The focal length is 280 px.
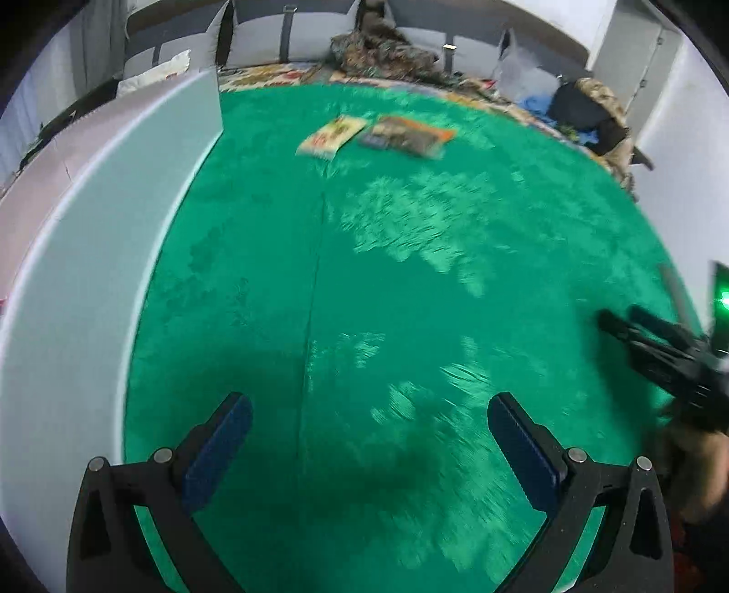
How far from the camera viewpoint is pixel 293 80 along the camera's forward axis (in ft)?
2.038

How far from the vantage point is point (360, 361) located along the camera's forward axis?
0.515ft

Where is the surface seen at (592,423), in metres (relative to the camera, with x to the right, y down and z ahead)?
(0.169, 0.084, 0.150)

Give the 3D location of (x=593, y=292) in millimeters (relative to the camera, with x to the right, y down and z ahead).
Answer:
(228, -21, 217)

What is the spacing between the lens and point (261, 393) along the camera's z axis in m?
0.140

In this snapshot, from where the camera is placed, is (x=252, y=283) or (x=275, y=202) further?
(x=275, y=202)

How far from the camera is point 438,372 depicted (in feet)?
0.522

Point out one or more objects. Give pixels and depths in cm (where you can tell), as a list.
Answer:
- pale board (91, 256)
- yellow packet (331, 136): 25.6 cm
- orange-edged packet (406, 136): 27.7 cm

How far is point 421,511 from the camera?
0.388 ft

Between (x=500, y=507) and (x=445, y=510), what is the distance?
1.42 inches

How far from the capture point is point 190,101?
0.579 ft

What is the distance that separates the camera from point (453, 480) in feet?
0.421

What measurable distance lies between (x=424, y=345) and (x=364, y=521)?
107mm

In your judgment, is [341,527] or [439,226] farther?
[439,226]

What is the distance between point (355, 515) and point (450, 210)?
24.4 cm

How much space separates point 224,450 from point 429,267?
0.562ft

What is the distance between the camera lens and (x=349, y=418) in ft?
0.460
